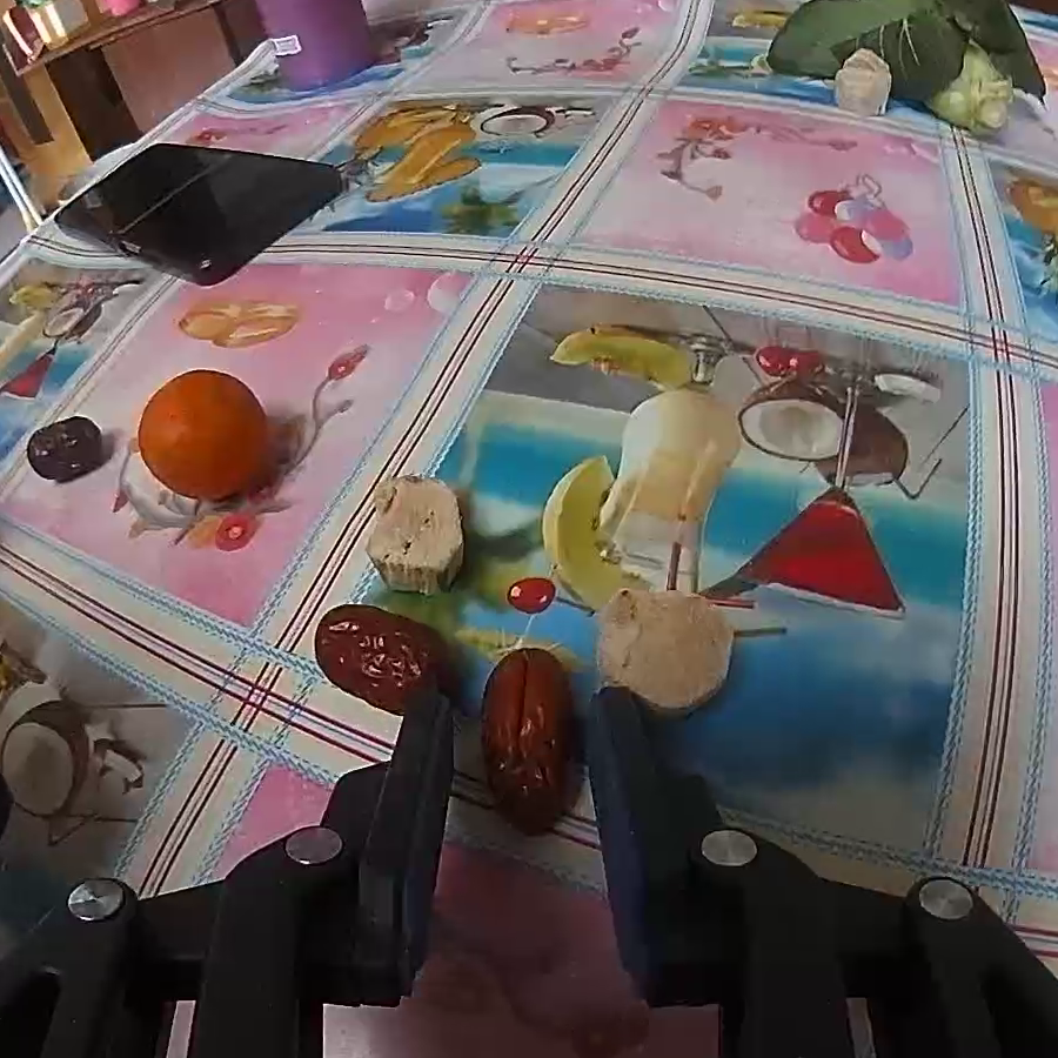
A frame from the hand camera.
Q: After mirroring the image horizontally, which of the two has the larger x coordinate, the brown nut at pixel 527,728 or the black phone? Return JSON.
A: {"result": "the black phone"}
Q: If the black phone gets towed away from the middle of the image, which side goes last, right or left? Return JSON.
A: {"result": "right"}
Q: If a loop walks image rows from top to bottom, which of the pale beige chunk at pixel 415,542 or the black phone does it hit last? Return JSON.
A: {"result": "the pale beige chunk"}
